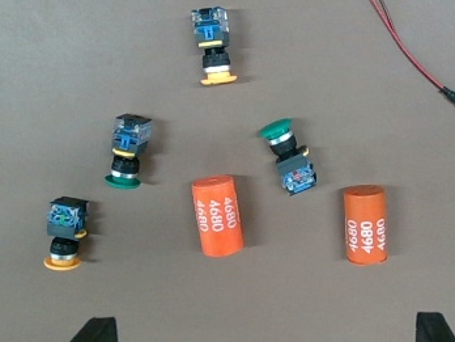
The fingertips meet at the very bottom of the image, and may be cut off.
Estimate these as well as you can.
The gripper's remaining advance to be level with the orange cylinder at (215, 195) is 375 mm.
To line the gripper up with the orange cylinder at (215, 195), it needs to move 83 mm left.
